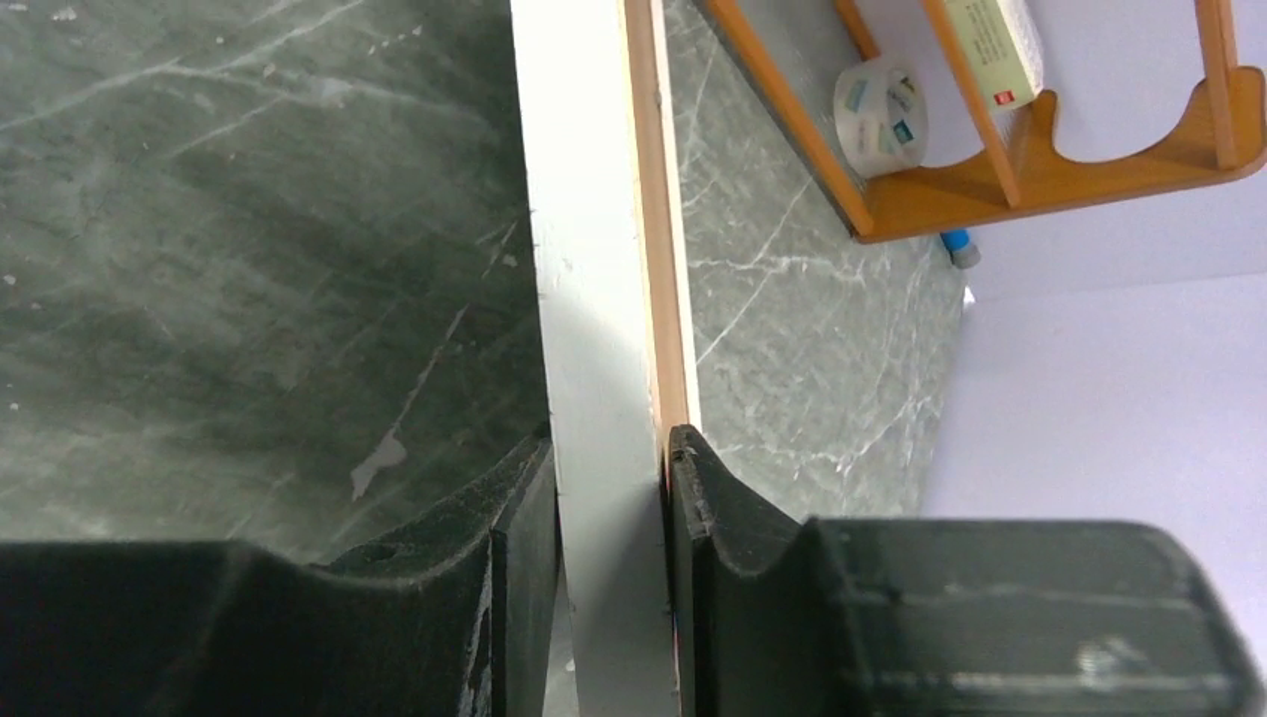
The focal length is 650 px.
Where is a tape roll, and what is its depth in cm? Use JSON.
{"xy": [882, 111], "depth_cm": 59.1}
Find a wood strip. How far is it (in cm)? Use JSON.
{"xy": [948, 41], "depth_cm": 45.1}
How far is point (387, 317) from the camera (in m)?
0.322
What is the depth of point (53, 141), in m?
0.237
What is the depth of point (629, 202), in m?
0.116
